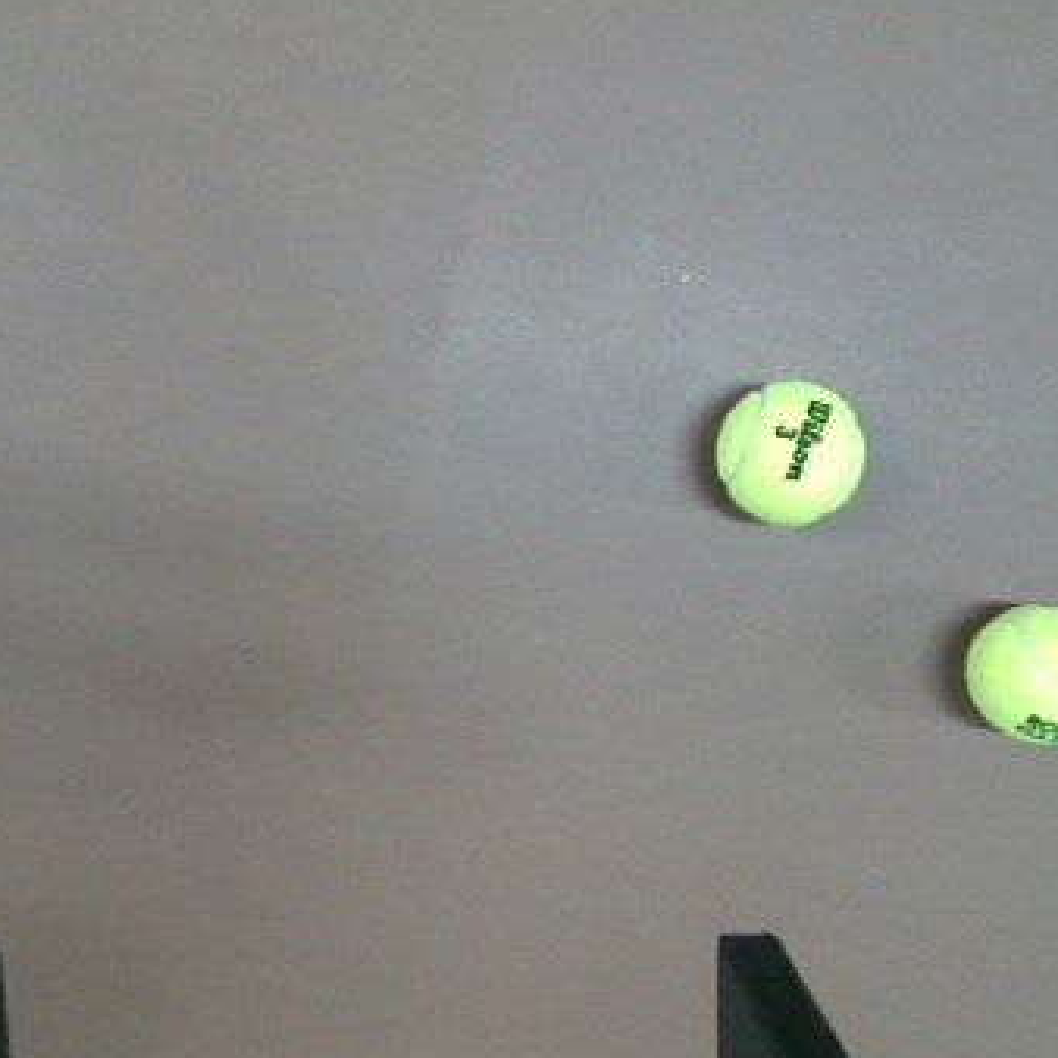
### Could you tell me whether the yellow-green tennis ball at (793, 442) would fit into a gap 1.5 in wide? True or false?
False.

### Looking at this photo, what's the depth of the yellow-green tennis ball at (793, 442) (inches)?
I'd estimate 22.3 in.

